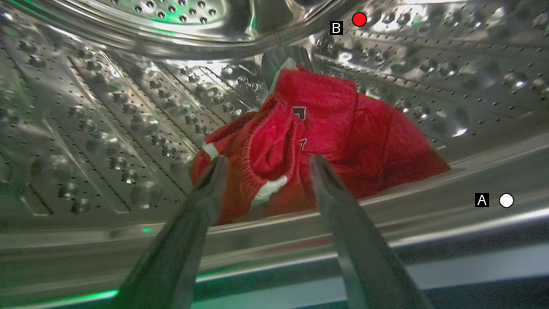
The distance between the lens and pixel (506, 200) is 8.8 centimeters.
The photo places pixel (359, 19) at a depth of 27.7 centimeters.
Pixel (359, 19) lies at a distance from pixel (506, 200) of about 27.3 centimeters.
